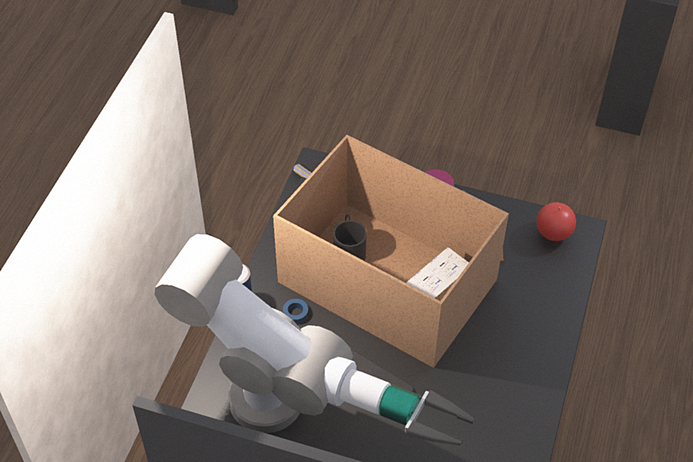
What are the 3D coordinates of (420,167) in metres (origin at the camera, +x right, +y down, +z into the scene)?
(0.225, -0.194, 3.521)

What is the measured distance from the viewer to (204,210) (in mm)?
3412

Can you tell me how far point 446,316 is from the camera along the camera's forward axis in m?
2.204

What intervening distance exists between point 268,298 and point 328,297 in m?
0.137

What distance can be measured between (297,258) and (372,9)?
1.854 metres

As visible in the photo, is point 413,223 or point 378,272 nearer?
point 378,272

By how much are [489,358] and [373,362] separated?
232 mm

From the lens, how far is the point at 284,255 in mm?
2340

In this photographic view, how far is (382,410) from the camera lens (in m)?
2.017

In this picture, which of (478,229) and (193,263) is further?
(478,229)

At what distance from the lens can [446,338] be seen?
2282mm

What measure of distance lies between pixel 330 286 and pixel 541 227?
48.7cm

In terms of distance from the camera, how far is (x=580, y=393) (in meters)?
3.032

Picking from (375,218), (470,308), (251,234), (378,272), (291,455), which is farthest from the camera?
(251,234)

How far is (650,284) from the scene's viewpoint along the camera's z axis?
3.250 metres

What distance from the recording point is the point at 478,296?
2.357m

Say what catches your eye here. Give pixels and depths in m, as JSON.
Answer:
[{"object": "mug", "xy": [351, 237], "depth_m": 2.474}]

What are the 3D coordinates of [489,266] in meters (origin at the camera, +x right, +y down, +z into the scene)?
(0.286, 0.070, 2.319)
